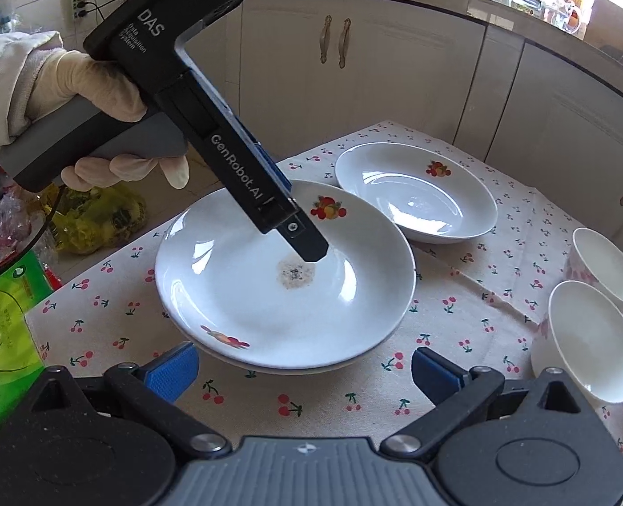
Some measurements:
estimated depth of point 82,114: 5.5 in
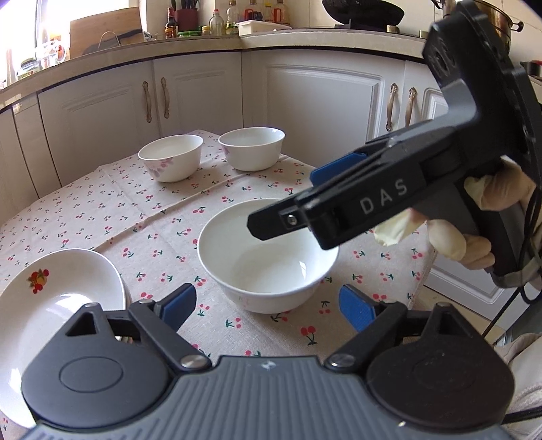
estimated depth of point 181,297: 4.7 in
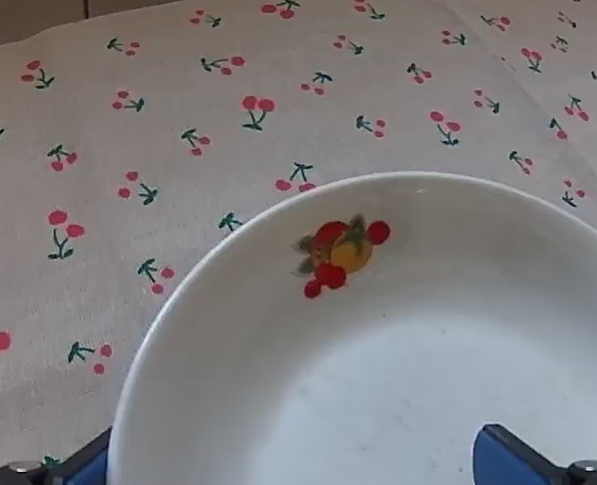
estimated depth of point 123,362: 6.5 in
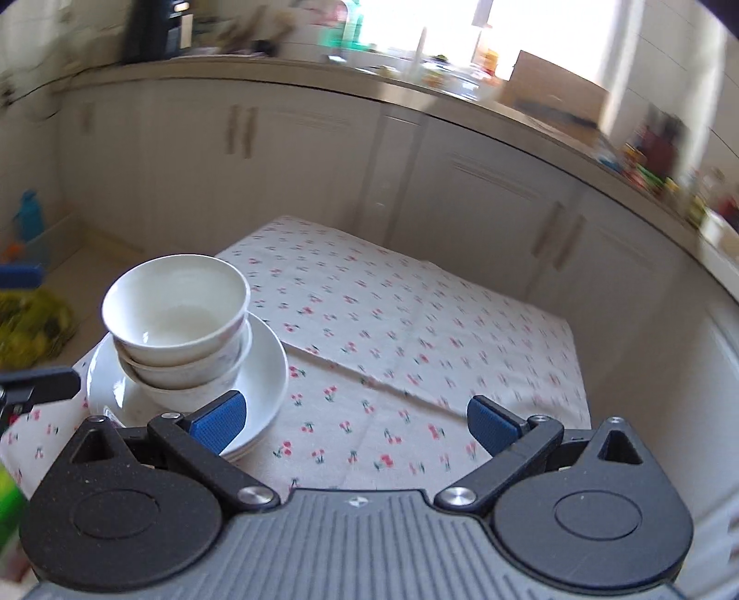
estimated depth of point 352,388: 13.1 in
